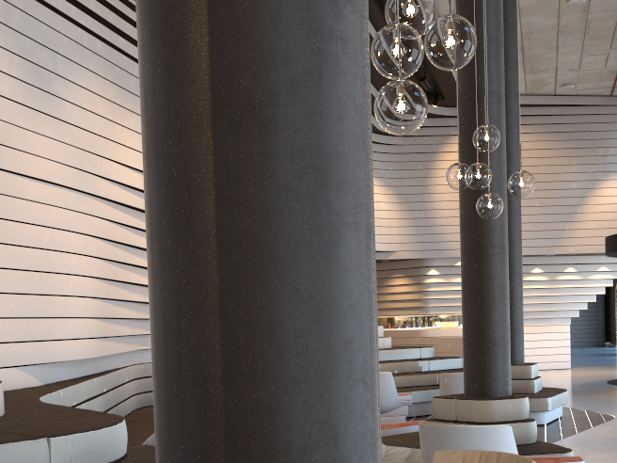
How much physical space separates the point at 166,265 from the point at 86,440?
246 centimetres

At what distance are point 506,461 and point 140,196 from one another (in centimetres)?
594

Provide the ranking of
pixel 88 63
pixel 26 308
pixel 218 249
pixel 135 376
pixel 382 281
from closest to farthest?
pixel 218 249, pixel 26 308, pixel 88 63, pixel 135 376, pixel 382 281

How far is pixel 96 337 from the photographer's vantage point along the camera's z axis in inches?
298

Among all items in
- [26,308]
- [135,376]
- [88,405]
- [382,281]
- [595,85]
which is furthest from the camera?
[382,281]

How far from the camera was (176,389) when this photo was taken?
1.25m

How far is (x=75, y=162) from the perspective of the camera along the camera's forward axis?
7.31 m

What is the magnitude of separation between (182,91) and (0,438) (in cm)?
253

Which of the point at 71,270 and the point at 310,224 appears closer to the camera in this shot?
the point at 310,224

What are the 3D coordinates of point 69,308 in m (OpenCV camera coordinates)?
(-1.98, 0.64, 7.00)

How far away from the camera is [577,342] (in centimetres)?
3418

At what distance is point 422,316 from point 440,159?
147 inches

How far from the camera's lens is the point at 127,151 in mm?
8222

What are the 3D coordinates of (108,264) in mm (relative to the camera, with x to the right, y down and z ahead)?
(-1868, 323, 7941)

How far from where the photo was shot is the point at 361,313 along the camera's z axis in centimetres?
129

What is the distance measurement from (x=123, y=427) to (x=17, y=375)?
2778 mm

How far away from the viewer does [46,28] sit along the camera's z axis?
711 centimetres

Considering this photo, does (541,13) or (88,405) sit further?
(541,13)

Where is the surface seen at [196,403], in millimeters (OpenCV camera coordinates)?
(-168, 254, 1221)

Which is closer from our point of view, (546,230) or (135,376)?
(135,376)

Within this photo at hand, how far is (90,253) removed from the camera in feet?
24.5

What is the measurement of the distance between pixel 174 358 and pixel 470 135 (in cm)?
554

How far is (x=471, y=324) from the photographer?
6383 mm
